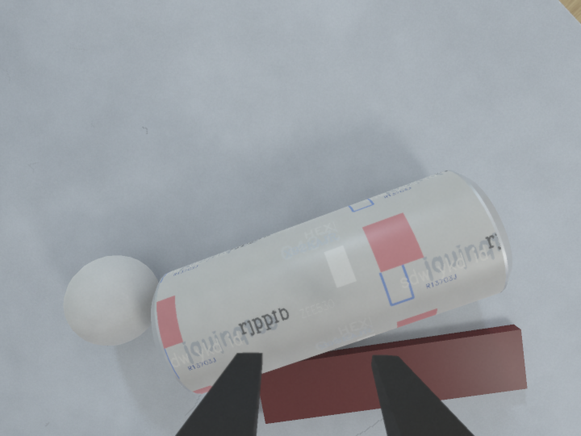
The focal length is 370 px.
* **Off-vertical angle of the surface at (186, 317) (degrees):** 65
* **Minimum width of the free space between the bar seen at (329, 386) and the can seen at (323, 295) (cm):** 1.4
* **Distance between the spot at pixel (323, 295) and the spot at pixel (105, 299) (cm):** 8.9
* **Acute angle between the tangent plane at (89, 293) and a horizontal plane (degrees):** 25
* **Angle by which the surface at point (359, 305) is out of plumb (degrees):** 81
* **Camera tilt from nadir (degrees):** 7
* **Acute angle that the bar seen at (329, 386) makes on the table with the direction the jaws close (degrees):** 11
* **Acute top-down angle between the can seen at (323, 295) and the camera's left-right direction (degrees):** 21
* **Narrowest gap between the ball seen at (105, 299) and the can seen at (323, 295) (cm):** 0.5
